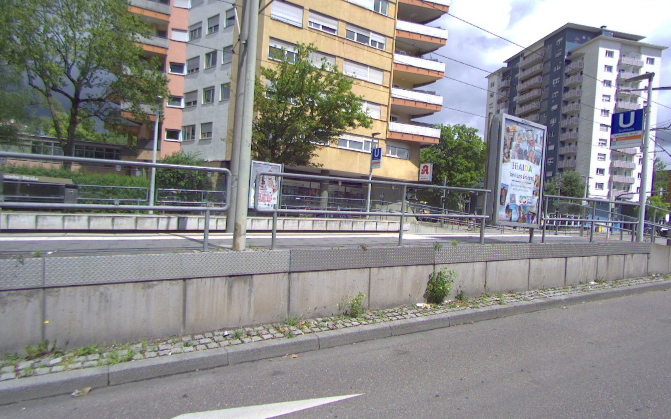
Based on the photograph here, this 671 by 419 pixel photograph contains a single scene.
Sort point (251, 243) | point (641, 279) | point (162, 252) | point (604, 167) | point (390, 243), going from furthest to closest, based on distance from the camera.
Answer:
point (604, 167), point (641, 279), point (390, 243), point (251, 243), point (162, 252)

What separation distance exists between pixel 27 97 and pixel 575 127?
8817cm

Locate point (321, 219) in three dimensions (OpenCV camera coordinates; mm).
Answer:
(-537, 370, 14996)

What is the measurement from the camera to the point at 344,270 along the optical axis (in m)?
5.13

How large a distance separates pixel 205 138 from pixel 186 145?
107 inches

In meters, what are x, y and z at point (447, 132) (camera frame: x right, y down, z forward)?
(11.77, -7.80, 41.34)

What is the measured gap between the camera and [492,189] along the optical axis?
22.2 feet

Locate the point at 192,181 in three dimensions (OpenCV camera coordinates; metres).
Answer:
(-8.43, -1.60, 23.07)

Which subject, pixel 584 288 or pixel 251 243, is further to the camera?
pixel 584 288

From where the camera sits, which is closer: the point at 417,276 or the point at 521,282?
the point at 417,276

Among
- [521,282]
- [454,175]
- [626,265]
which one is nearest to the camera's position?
[521,282]

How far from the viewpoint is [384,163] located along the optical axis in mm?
33050

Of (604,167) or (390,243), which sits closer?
(390,243)

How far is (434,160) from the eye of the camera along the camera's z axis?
40.1 meters

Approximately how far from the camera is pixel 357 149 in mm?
31697

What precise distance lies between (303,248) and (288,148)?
67.0ft

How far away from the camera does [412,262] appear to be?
5790 millimetres

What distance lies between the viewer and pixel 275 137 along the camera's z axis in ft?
89.6

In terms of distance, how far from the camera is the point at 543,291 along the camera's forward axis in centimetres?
684

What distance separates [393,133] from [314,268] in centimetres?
2943

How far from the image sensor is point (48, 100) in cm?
2520

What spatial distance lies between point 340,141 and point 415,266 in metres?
26.4

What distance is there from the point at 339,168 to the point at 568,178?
4716 centimetres
